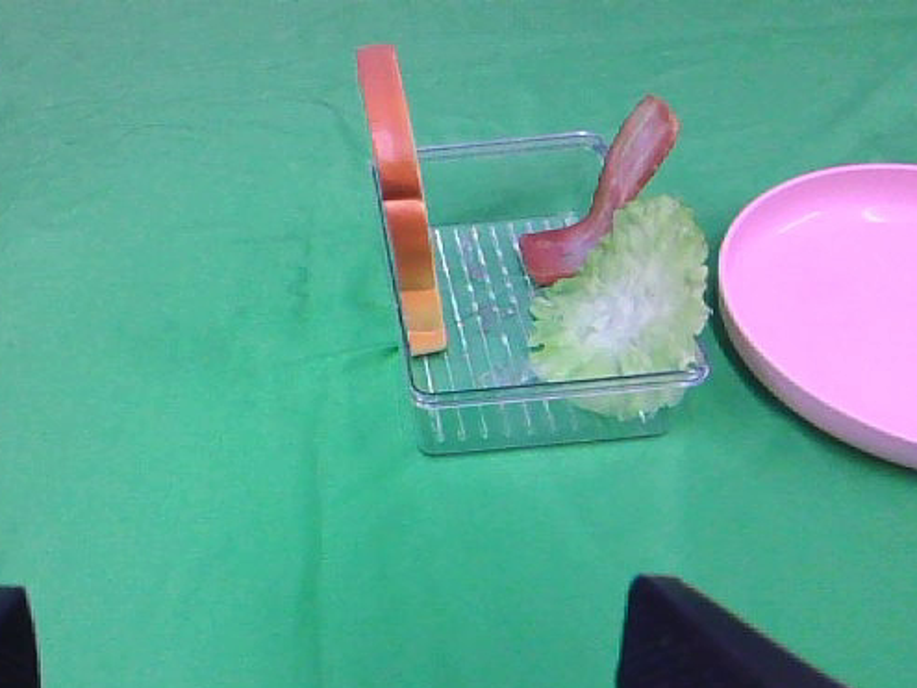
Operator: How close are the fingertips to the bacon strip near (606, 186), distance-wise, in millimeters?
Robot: Approximately 435 mm
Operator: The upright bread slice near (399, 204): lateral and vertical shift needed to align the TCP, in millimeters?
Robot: 39 mm right and 10 mm up
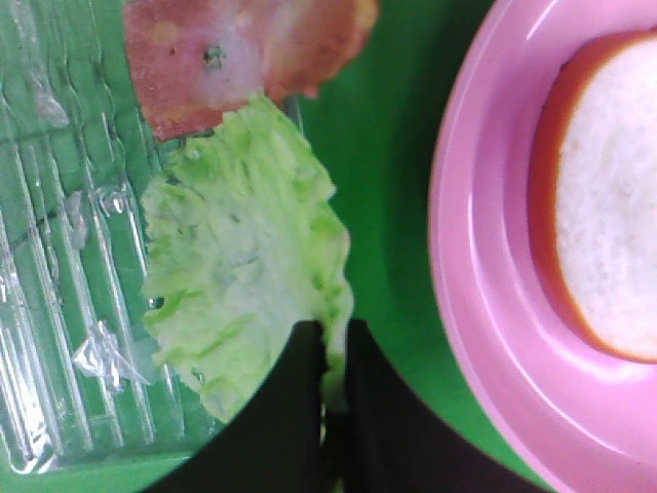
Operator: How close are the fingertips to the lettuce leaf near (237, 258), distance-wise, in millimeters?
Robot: Approximately 40 mm
